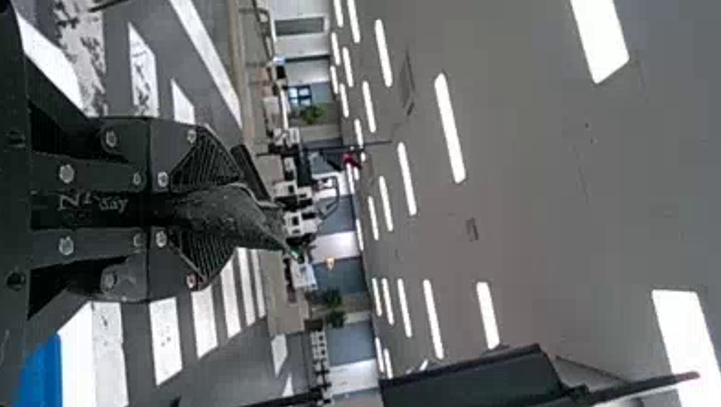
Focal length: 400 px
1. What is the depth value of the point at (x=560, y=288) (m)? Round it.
Roughly 2.9 m
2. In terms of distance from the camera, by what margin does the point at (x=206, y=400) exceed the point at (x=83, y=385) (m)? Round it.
Roughly 2.4 m
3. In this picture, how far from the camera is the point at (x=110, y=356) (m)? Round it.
Roughly 1.7 m
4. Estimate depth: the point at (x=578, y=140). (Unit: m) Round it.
Roughly 2.4 m
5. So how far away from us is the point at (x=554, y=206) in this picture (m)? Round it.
Roughly 2.8 m
